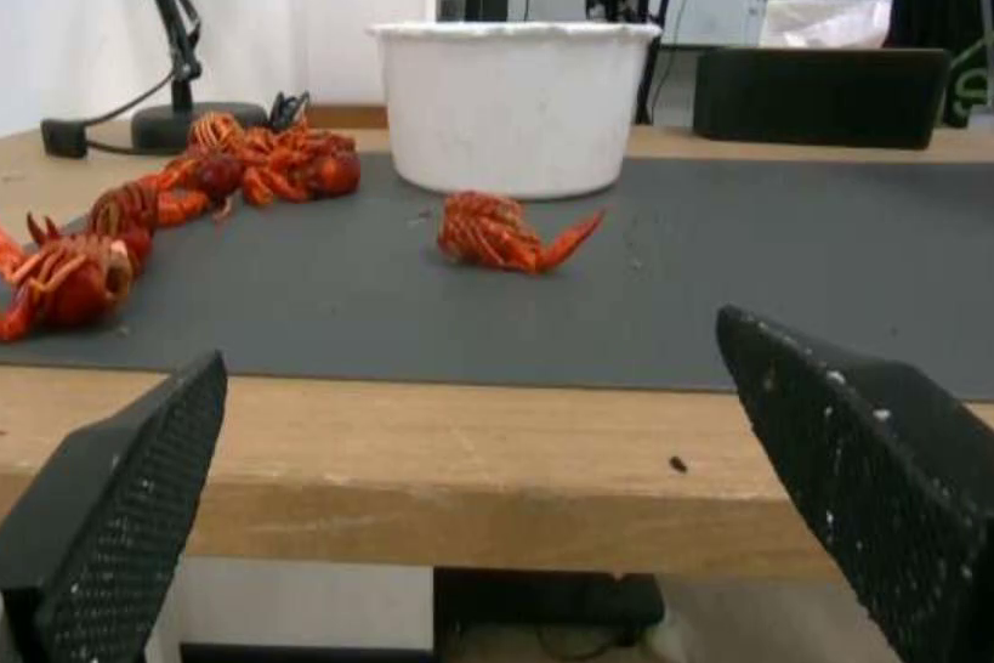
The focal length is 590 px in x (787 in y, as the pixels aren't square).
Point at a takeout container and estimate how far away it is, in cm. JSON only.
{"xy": [517, 111], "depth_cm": 39.0}
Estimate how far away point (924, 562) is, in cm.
6.9
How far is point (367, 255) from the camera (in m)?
0.321
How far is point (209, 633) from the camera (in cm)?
101.9
